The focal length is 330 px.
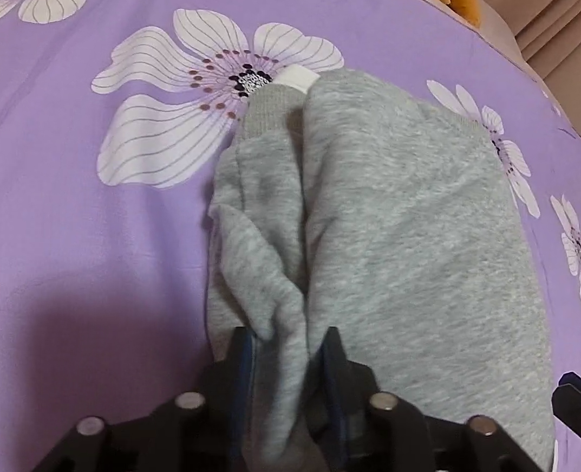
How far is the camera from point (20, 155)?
0.125 m

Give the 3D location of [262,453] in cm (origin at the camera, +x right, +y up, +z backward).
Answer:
(-0.9, -7.4, -9.6)

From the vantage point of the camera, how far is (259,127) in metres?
0.162

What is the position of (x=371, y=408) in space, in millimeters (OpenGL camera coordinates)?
(20, -43, -74)

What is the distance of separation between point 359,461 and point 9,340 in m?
0.132

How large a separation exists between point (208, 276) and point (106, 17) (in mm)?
228

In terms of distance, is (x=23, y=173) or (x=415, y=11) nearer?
(x=23, y=173)

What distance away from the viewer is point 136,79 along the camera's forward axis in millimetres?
169

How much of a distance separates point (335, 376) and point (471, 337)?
0.226 feet

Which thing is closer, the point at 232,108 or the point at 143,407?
the point at 143,407

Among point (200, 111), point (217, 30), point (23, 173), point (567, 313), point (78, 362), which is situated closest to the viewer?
point (78, 362)

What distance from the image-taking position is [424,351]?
114 mm

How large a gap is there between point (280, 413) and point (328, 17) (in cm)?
41.1

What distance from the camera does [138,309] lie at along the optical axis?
123 mm

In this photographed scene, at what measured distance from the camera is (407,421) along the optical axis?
2.63 inches

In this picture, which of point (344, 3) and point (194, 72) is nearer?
point (194, 72)

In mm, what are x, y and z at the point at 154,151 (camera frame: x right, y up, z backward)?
(-70, 44, -158)

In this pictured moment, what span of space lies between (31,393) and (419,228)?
17.5 centimetres

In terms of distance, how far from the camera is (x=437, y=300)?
0.125 meters

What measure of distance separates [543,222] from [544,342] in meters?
0.337

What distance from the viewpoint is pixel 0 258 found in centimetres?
10.3

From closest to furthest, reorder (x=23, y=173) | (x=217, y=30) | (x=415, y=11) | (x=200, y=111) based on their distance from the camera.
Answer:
1. (x=23, y=173)
2. (x=200, y=111)
3. (x=217, y=30)
4. (x=415, y=11)

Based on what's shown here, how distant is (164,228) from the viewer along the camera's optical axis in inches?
5.66
